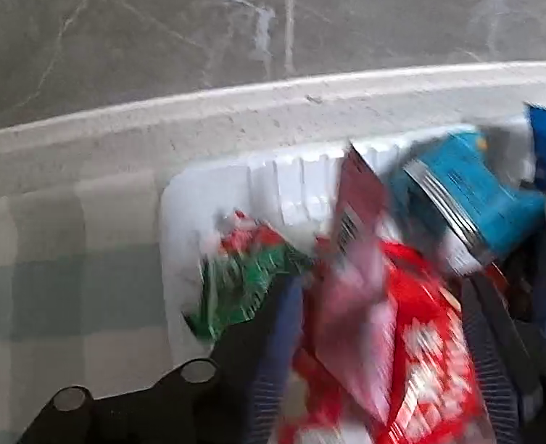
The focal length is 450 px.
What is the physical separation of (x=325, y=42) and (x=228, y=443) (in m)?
0.242

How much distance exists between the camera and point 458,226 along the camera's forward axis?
0.234m

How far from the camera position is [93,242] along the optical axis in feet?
0.987

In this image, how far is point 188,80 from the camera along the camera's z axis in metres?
0.266

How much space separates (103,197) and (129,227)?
29mm

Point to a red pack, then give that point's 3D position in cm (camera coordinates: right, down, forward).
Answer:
(431, 361), at (6.9, 6.6, 18.9)

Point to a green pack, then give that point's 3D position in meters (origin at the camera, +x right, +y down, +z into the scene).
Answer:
(242, 281), at (-0.016, 0.031, 0.229)

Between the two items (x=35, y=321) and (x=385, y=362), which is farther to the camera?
(x=35, y=321)

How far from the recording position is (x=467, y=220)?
0.233m

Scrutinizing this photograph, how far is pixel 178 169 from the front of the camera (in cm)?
30.6

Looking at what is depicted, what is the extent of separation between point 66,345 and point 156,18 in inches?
8.06

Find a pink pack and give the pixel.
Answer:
(354, 289)

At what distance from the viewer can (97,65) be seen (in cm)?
24.3

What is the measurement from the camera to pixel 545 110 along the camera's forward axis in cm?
24.5

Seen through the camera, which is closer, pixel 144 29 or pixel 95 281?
pixel 144 29

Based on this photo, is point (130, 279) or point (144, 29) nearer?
point (144, 29)

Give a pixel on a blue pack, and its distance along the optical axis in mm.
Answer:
(467, 194), 236 mm

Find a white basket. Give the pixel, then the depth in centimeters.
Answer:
(177,216), 27.4 centimeters

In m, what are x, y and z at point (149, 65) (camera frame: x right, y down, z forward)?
(-0.078, -0.090, 0.251)

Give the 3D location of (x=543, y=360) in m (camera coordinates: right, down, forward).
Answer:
(0.050, 0.028, 0.072)

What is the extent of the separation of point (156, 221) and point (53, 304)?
0.096 m

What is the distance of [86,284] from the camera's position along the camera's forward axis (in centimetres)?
28.5
